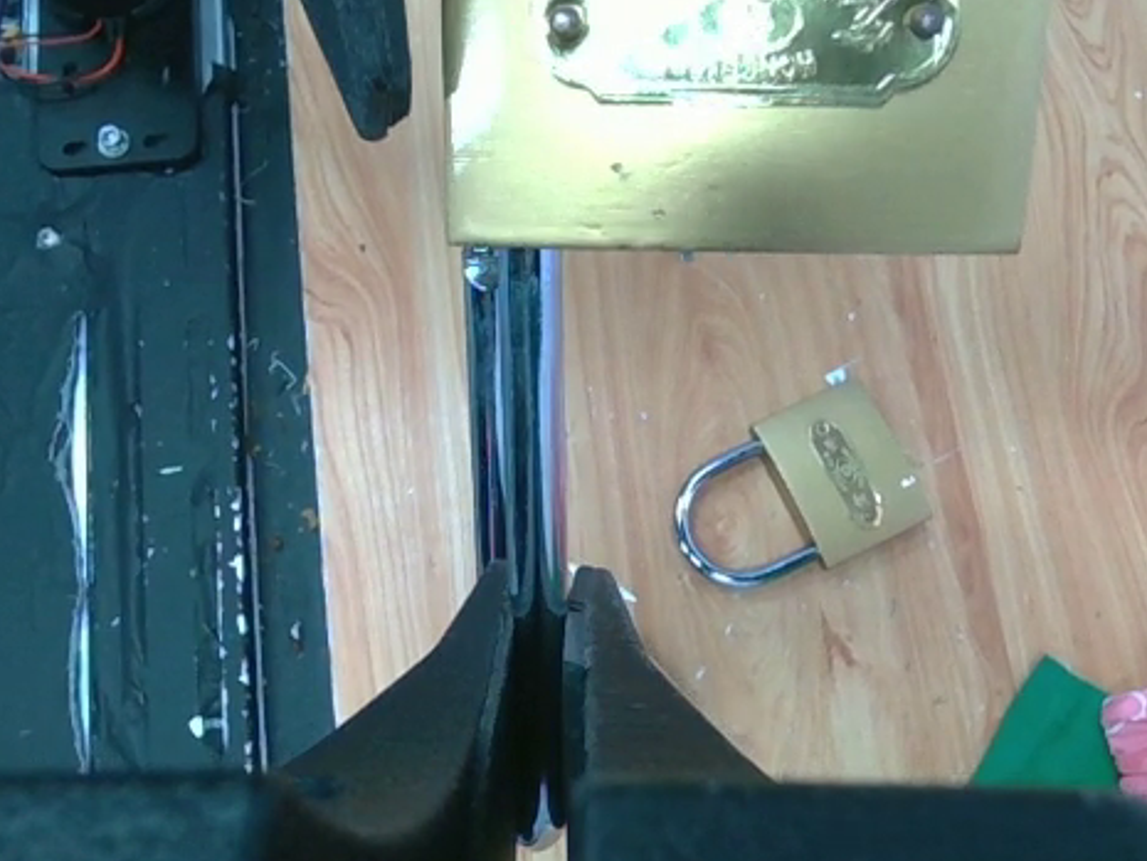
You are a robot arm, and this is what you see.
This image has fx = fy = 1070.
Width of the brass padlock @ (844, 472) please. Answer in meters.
0.064 meters, roughly.
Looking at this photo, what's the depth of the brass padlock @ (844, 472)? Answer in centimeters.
It's about 43.1 centimeters away.
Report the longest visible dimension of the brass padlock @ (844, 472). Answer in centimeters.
I'd put the brass padlock @ (844, 472) at 9.9 centimeters.
